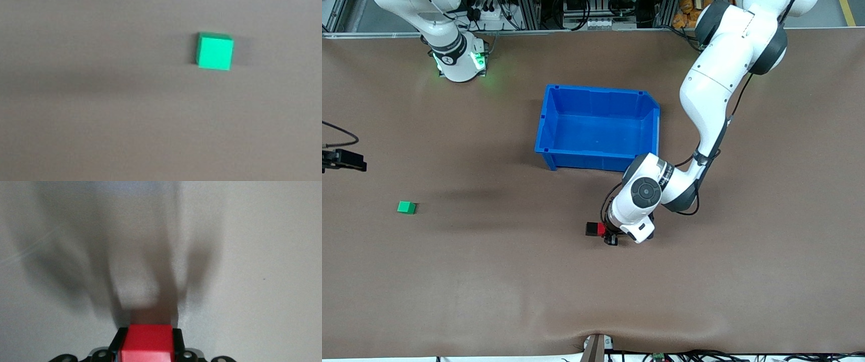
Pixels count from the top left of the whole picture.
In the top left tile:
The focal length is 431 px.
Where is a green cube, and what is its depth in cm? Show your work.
Pixel: (215, 51)
Opposite edges: (197, 50), (232, 54)
Apparent span = sqrt((232 - 197)**2 + (54 - 50)**2) = 35 px
Real span ~ 4.0 cm
Depth = focal length * real span / apparent span = 431 * 4.0 / 35 = 49.3 cm
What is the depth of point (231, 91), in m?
0.53
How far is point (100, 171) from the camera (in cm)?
56.1
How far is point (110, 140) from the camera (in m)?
0.55
